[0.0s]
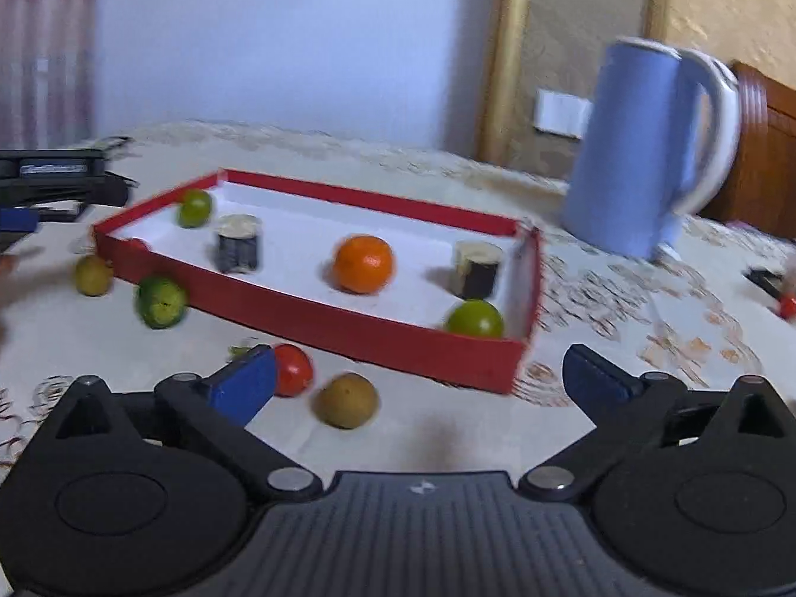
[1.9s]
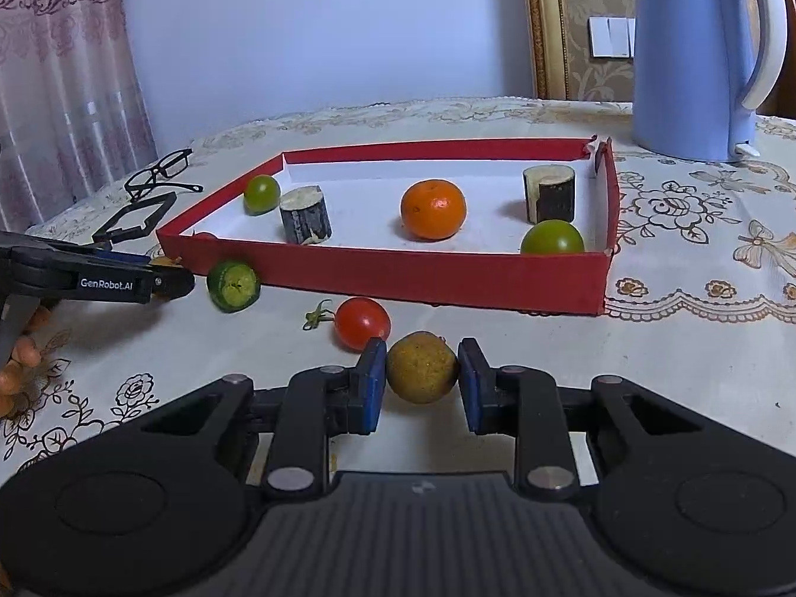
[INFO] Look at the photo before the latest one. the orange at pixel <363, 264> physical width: 4 cm
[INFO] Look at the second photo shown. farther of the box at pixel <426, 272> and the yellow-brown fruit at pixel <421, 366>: the box
